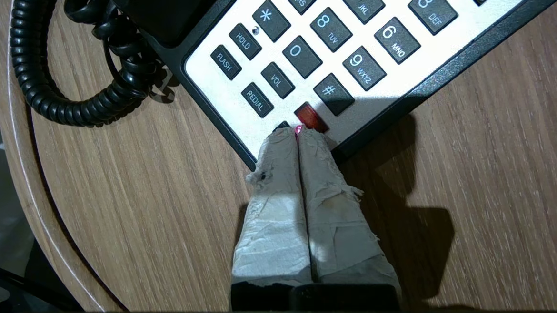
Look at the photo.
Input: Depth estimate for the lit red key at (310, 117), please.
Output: 12.9 centimeters.
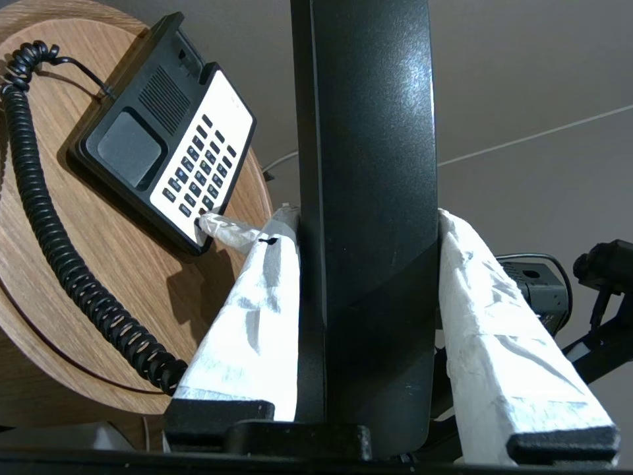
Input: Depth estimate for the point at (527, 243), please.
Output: 90.3 centimeters.
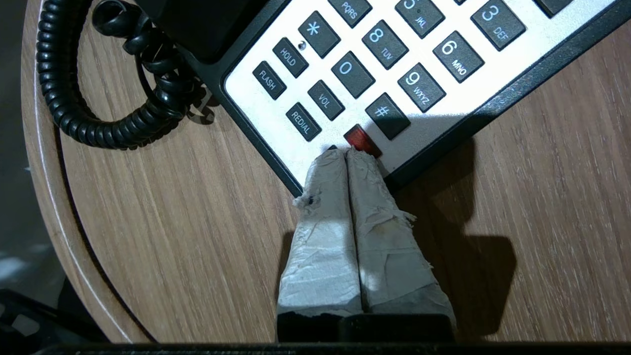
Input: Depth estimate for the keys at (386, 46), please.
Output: 11.3 centimeters.
